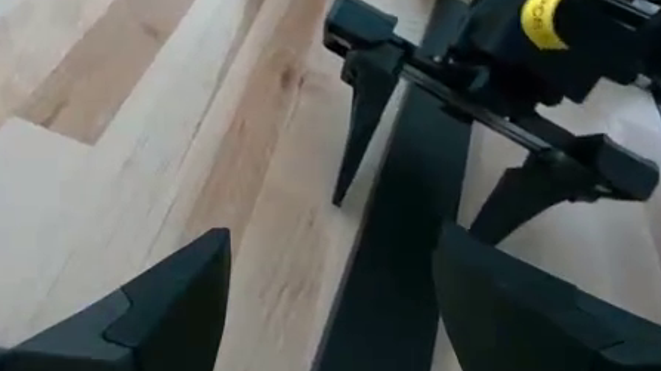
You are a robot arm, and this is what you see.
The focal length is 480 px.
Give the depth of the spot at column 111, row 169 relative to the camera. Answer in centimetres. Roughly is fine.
24
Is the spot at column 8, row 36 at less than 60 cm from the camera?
yes
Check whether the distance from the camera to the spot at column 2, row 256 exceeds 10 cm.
yes
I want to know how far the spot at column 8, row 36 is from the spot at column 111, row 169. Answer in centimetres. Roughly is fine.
11
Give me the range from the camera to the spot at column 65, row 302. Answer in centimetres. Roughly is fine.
20
